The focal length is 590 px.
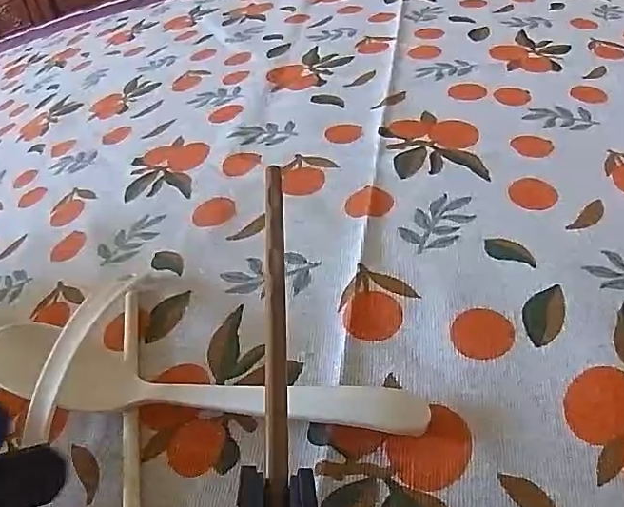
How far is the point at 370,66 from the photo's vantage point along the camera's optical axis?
34.8 centimetres

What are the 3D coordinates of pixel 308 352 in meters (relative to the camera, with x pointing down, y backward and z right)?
(0.032, -0.191, -0.001)

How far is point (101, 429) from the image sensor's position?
18.3 cm

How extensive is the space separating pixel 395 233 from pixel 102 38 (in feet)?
1.513

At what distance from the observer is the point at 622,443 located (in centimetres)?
14.3

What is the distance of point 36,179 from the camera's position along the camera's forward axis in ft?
1.108

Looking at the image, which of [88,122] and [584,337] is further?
[88,122]

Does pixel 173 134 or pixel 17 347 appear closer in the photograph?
pixel 17 347

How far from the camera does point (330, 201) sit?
0.251 metres

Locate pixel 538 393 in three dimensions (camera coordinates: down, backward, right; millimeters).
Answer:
(40, -162, 68)

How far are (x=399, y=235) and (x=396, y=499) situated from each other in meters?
0.108

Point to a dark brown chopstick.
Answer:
(275, 321)

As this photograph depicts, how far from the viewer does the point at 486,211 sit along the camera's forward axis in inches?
8.94

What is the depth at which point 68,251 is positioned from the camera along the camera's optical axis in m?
0.267

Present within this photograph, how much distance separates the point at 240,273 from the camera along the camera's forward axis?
22.8 centimetres

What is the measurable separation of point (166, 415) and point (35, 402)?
0.044 metres

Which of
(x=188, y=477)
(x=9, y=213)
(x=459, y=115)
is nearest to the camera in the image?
(x=188, y=477)

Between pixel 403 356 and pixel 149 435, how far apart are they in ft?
0.282
